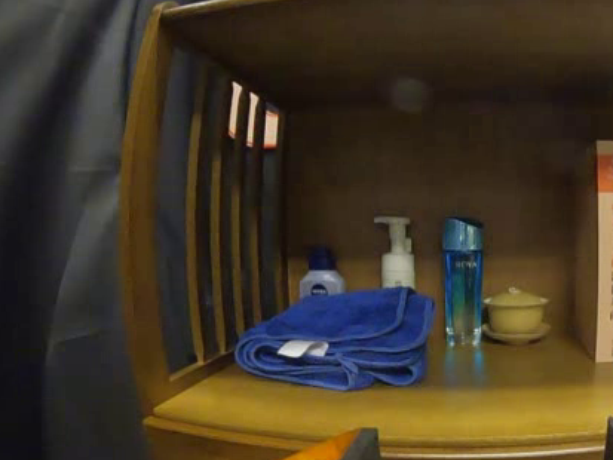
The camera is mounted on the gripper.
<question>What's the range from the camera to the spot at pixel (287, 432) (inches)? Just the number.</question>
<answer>13.8</answer>
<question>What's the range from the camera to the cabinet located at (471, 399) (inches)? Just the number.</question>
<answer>15.0</answer>
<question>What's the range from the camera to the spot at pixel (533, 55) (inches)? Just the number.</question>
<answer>17.5</answer>
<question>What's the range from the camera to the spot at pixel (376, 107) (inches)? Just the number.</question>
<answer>27.2</answer>
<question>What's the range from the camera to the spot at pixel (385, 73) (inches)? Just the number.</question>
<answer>21.6</answer>
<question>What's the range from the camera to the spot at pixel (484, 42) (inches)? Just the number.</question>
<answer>16.9</answer>
